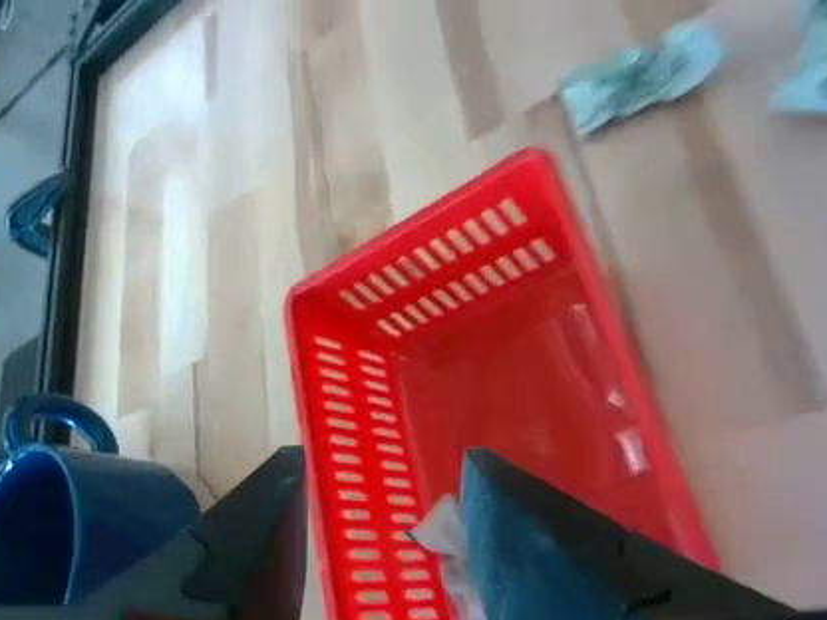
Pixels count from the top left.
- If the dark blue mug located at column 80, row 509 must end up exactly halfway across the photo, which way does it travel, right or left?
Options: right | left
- right
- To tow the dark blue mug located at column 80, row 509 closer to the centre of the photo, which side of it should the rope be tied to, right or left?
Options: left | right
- right
